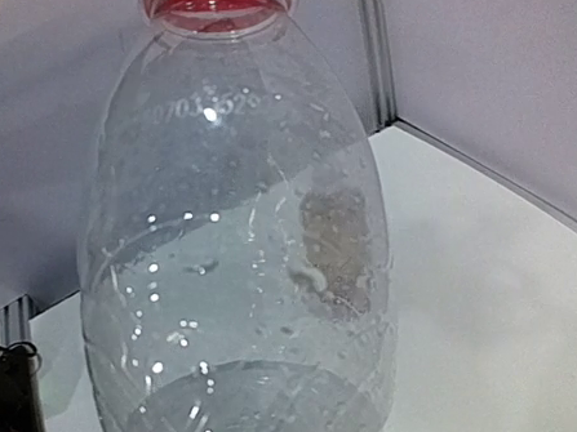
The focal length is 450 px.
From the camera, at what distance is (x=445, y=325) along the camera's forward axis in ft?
1.496

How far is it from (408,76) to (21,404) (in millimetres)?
778

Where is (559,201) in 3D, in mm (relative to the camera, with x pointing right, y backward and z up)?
(391, -562, 27)

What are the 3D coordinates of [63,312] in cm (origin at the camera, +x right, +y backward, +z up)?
(-33.8, -59.9, -14.4)

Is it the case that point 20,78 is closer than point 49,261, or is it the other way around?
point 20,78

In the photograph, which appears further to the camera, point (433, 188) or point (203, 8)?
point (433, 188)

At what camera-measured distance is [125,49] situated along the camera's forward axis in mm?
569

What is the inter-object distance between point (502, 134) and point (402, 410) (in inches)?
17.04

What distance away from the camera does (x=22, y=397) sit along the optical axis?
459 millimetres

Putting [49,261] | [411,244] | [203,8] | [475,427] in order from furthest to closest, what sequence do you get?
[49,261], [411,244], [475,427], [203,8]

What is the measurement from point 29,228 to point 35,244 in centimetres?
3.1

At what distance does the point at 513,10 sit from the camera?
482 mm

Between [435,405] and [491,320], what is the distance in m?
0.119

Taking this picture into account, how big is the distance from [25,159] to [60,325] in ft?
0.828

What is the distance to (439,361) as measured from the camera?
1.398 feet

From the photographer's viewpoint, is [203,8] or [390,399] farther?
[390,399]

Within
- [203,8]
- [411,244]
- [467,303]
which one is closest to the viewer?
[203,8]

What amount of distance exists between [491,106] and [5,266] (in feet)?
2.581

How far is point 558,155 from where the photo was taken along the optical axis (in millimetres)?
538

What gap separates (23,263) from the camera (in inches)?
24.43

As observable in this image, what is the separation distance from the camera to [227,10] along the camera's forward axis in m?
0.090

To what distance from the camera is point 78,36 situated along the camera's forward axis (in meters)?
0.524

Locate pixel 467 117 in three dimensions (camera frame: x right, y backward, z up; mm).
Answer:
(285, -657, 157)
